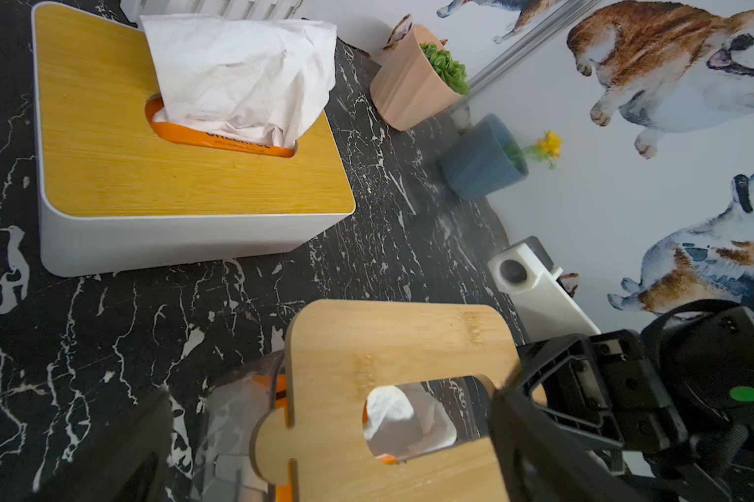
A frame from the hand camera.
> Relative to the gripper's current aim, how far over and up or down is the tissue paper located at 243,74? Roughly is fine. Tell me briefly.
Move 58 millimeters left and 71 millimeters up to align with the tissue paper located at 243,74.
> Can you tell me the distance from the gripper's fingers to the white tissue box located at 145,201? Roughly is fine. Tell me briefly.
Around 142 millimeters, I'd say.
> Give the depth of the tissue paper located at 243,74 relative to the camera. Roughly is fine. Tell me briefly.
Around 206 millimeters.
